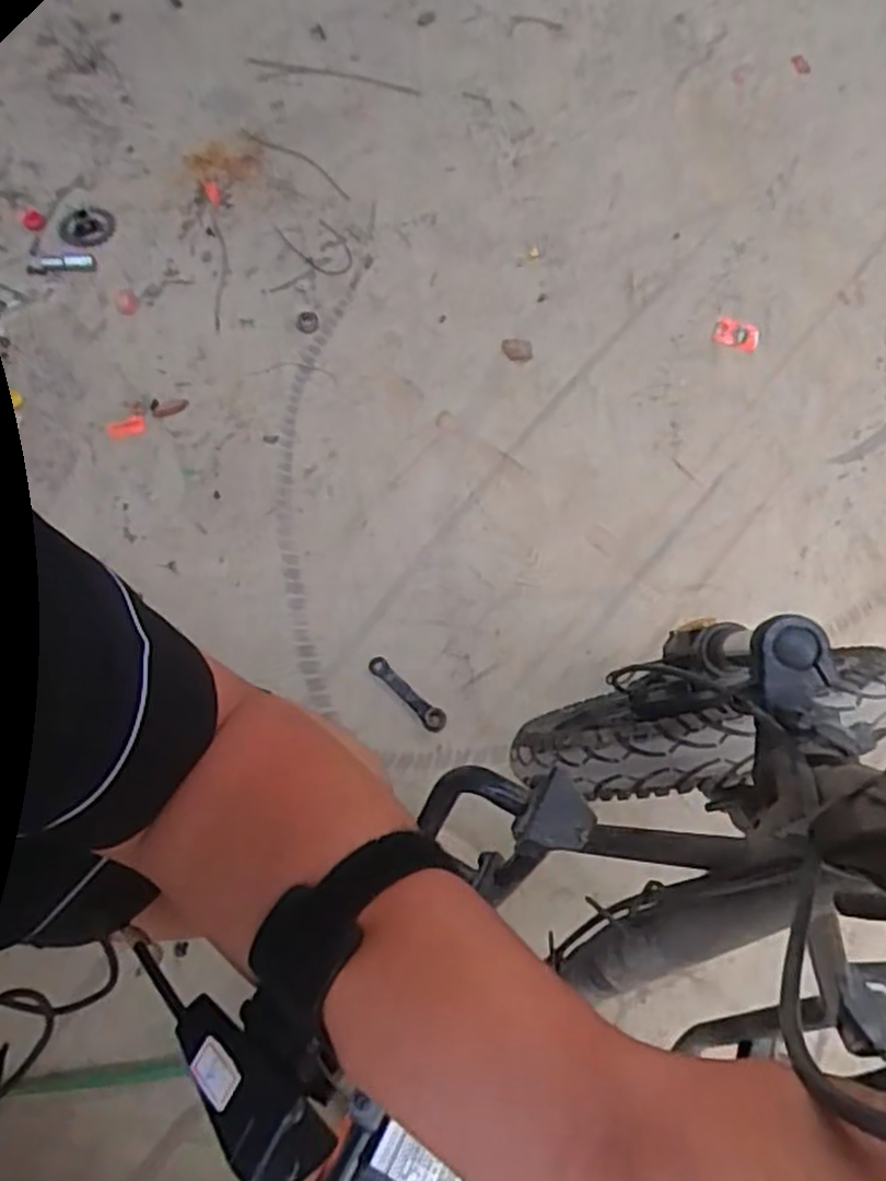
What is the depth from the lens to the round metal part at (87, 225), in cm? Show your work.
Edges: (58, 228), (115, 228)
Physical span across the view ≈ 8.8 cm
Span in pixels = 115 − 58 = 57 px
Focal length ≈ 770 px
Depth = focal length × physical span / span in pixels = 770 × 8.8 / 57 = 118.9 cm
